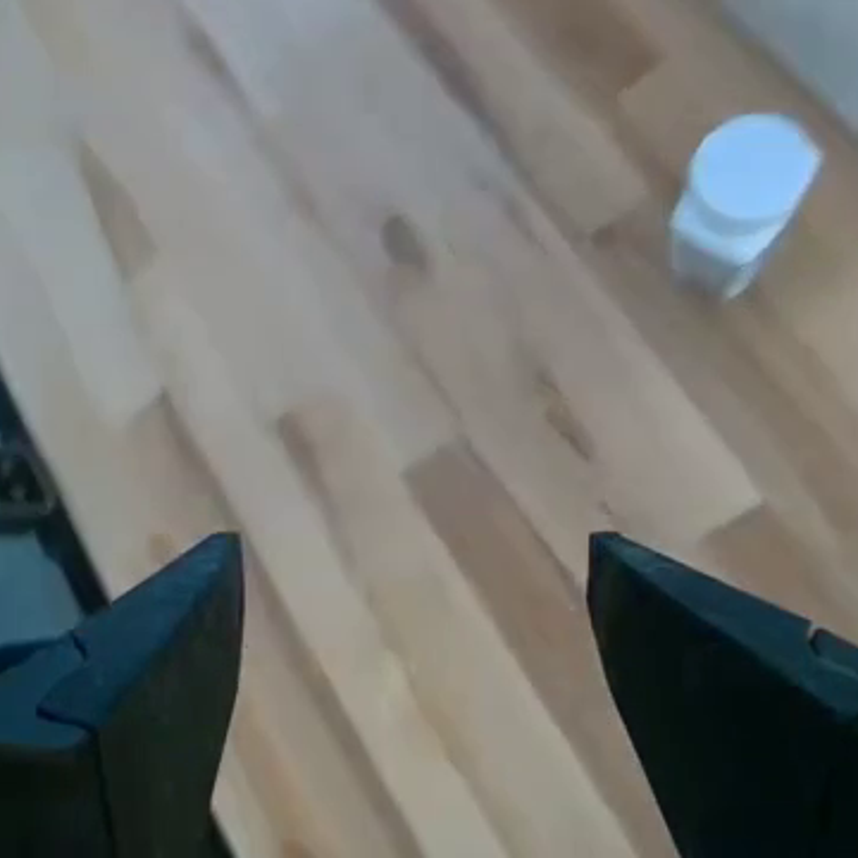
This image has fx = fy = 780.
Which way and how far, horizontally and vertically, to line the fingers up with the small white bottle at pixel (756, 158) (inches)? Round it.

5 in right, then 2 in up

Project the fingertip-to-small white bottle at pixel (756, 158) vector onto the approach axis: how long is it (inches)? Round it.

8 in

